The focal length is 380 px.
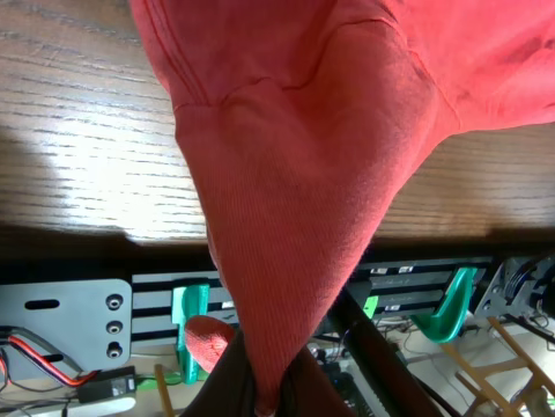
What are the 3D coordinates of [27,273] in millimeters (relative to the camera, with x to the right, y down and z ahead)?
(-133, 35, 194)

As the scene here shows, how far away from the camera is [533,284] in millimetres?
362

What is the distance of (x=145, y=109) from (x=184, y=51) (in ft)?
0.123

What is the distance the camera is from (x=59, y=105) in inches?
6.96

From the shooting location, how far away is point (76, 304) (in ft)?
0.649

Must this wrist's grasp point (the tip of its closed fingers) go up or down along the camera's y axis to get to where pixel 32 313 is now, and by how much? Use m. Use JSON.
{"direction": "down", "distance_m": 0.020}

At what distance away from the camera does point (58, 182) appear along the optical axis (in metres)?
0.193

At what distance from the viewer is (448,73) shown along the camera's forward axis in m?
0.236

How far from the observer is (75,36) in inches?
6.54

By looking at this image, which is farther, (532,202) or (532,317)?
(532,317)

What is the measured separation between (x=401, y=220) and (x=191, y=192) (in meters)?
0.169

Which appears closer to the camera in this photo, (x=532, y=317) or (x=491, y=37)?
(x=491, y=37)

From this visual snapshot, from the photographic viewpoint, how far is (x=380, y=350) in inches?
9.29

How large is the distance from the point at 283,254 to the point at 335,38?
12.9 cm

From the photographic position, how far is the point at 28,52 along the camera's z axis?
0.534ft

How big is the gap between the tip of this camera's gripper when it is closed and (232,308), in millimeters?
166

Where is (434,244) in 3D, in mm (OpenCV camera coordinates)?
(135, 32, 329)

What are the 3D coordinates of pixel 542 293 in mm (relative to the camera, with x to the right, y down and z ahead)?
(261, 84, 373)

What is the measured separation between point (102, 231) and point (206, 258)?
0.218 feet

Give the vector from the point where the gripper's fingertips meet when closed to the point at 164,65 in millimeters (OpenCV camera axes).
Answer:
(-50, -102, 82)

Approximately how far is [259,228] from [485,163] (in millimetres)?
257

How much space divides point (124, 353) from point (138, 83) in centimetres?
15.6

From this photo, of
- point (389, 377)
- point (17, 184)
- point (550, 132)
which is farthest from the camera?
point (550, 132)

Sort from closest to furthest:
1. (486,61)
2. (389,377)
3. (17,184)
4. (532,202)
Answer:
1. (17,184)
2. (389,377)
3. (486,61)
4. (532,202)

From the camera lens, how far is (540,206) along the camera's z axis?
35.9 centimetres

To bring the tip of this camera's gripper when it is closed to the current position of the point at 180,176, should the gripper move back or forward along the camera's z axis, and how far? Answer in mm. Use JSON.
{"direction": "forward", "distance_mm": 121}

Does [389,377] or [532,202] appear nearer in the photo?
[389,377]
